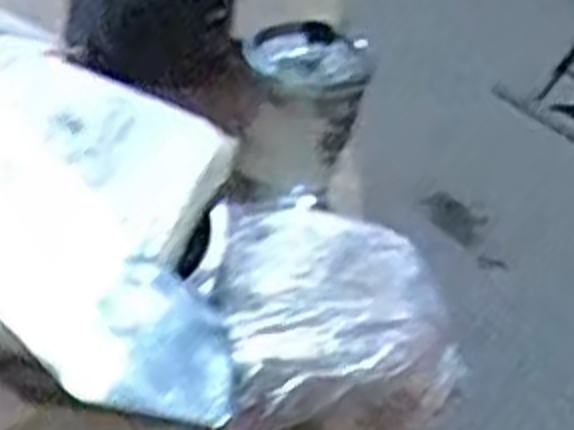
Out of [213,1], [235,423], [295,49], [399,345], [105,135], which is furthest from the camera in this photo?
[213,1]

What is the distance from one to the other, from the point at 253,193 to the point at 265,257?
7.40 inches

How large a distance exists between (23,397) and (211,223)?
0.495 ft

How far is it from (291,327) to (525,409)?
91.2 cm

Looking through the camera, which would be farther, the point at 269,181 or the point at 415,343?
the point at 269,181

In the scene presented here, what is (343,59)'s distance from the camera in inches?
30.76

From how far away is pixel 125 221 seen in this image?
662mm

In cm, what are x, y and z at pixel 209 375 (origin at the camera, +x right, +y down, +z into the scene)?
(-3.7, 7.6, 55.4)

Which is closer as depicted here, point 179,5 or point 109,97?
point 109,97

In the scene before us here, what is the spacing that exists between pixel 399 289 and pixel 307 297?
0.06 metres

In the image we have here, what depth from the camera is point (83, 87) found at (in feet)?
2.39

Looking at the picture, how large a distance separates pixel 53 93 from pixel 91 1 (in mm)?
262

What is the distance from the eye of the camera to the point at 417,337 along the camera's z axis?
0.64 m

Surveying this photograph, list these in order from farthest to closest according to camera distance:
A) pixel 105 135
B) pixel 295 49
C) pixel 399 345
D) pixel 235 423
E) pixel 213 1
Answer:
pixel 213 1, pixel 295 49, pixel 105 135, pixel 399 345, pixel 235 423

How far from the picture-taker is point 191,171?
69.4cm

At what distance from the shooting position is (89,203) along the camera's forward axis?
0.67m

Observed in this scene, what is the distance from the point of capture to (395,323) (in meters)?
0.63

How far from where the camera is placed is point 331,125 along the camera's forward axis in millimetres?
759

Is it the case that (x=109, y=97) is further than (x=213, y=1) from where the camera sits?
No

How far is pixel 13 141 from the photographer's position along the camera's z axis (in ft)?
2.24

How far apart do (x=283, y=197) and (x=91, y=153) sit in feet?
0.61

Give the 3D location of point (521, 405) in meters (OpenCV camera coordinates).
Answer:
(0.295, 0.240, 1.479)

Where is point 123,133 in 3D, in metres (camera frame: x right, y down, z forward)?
(-0.100, -0.050, 0.707)
